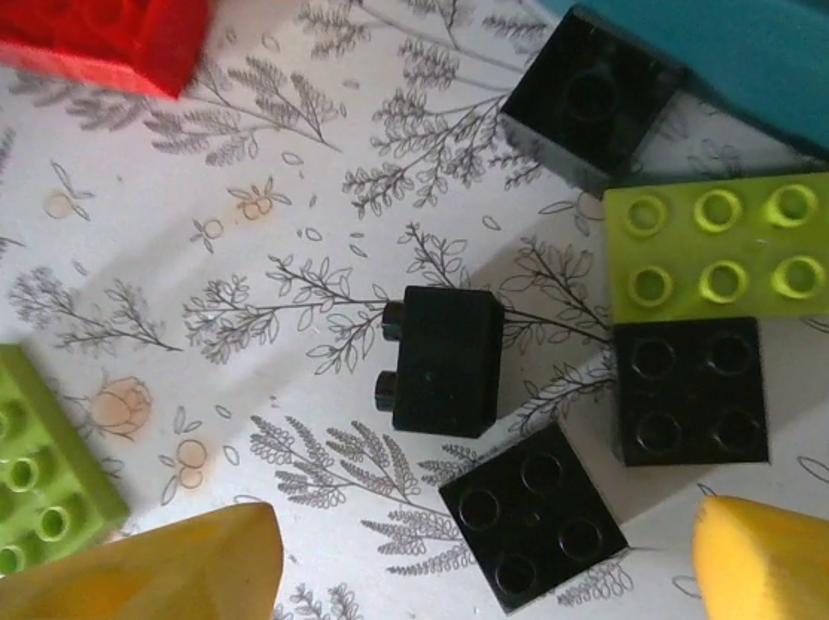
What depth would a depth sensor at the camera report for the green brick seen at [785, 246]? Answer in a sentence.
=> The green brick seen at [785, 246] appears at a camera distance of 12.8 centimeters.
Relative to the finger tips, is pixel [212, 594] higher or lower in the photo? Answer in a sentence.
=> In the photo, pixel [212, 594] appears lower than the finger tips.
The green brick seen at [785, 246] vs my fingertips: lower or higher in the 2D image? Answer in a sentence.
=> The green brick seen at [785, 246] is higher in the 2D image.
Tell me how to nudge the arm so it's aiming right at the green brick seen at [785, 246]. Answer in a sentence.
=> For a straight-on approach to the green brick seen at [785, 246], shift the end effector 6.7 centimeters right and 3.0 centimeters up.
